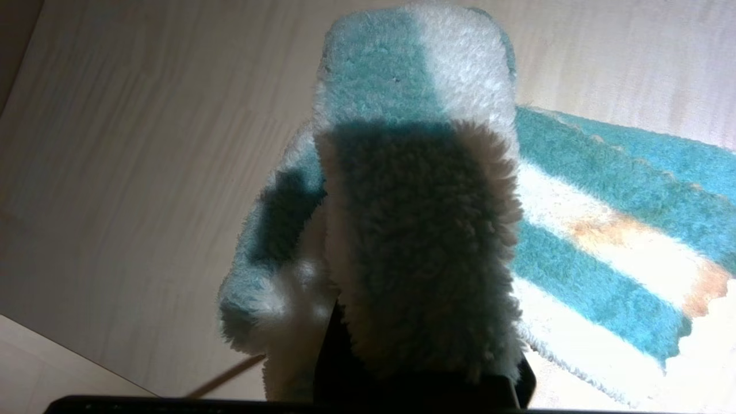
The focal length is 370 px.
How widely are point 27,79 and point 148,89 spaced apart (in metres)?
0.100

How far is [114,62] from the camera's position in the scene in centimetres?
26.4

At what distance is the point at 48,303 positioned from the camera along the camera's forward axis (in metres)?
0.263

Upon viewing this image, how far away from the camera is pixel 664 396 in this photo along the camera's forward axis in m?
0.208

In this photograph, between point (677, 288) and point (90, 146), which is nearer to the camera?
point (677, 288)

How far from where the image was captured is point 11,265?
0.883 ft

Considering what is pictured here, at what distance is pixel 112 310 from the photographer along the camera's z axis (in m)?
0.255

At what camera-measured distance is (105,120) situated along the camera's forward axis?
263 mm

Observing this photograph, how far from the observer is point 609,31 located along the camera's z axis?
21.9 cm

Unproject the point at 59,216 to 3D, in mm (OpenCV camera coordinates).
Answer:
(-222, 3, 264)

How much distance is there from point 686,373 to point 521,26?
22.1 cm

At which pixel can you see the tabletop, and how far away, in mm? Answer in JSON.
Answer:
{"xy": [143, 173], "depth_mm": 257}

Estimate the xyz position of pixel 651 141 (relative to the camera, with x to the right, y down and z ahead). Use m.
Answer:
(0.160, -0.040, 0.209)

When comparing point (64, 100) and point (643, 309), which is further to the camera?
point (64, 100)

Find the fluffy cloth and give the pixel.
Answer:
(414,230)

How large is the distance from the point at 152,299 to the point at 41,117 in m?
0.160

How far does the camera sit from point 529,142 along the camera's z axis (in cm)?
21.4

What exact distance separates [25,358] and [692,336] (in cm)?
42.7
